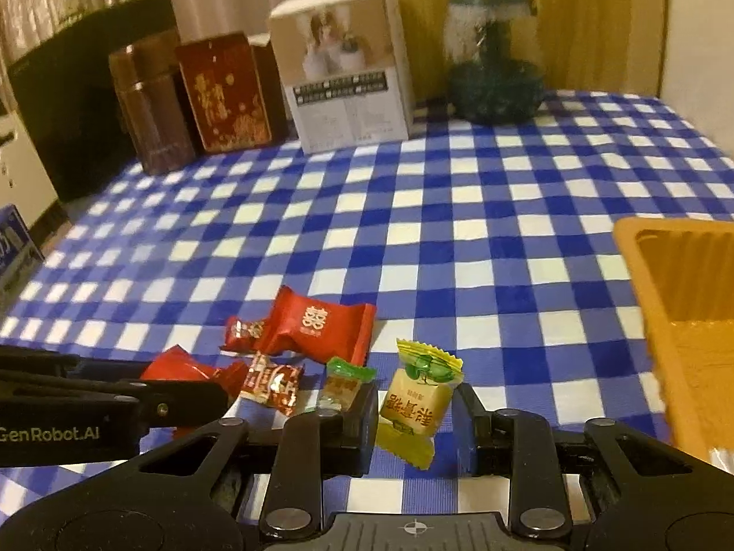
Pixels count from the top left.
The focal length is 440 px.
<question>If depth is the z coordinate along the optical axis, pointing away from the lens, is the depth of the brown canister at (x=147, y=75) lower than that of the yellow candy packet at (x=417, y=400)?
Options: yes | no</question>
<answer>no</answer>
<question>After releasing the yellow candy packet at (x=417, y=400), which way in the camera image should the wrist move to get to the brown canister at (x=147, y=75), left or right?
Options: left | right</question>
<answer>left</answer>
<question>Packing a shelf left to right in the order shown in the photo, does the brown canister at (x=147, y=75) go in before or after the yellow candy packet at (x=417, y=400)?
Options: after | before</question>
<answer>before</answer>
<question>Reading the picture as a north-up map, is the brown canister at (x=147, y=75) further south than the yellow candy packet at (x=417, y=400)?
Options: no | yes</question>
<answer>no</answer>
